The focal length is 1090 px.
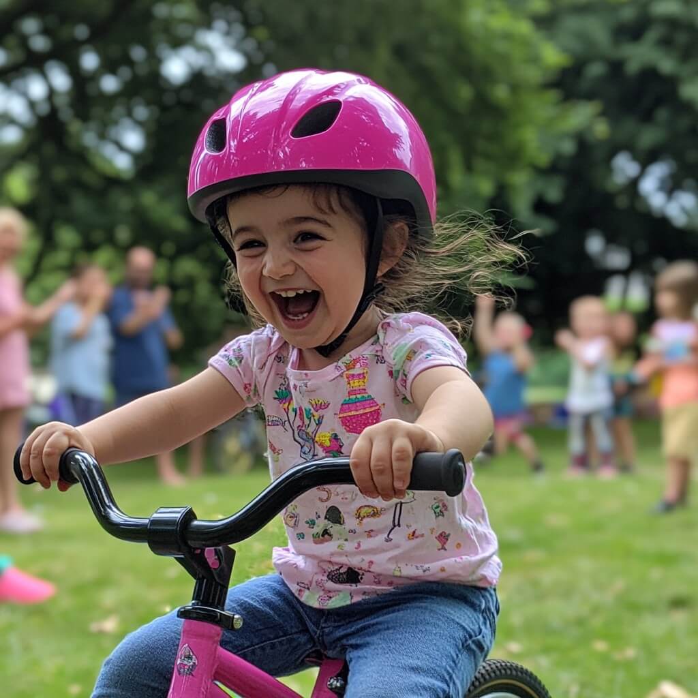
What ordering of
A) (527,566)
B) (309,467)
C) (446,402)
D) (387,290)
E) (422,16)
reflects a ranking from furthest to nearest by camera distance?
(422,16) > (527,566) > (387,290) > (446,402) > (309,467)

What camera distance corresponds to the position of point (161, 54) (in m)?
14.1

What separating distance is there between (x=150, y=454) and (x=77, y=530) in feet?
16.2

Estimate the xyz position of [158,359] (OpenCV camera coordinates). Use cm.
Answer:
(-170, 9, 966)

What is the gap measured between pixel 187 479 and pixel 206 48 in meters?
6.19

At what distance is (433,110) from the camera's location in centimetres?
1334

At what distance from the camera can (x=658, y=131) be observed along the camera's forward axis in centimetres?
1772

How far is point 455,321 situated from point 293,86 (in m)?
0.69

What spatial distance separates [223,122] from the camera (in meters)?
2.24

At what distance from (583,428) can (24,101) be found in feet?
28.3

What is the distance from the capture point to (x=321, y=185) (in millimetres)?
2158

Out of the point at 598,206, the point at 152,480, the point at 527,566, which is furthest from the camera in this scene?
the point at 598,206

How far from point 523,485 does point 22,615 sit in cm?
514

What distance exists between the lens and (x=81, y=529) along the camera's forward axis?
7.06 metres

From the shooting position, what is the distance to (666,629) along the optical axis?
4.58 metres

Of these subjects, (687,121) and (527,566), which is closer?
(527,566)

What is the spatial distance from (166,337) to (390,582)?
26.0ft

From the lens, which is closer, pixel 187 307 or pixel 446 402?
pixel 446 402

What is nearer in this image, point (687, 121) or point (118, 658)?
point (118, 658)

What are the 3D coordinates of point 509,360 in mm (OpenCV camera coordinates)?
(1753, 130, 11859)

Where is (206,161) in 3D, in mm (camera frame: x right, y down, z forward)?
(-289, -382, 2209)

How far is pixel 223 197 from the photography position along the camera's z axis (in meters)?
2.27

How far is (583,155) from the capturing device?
1856cm
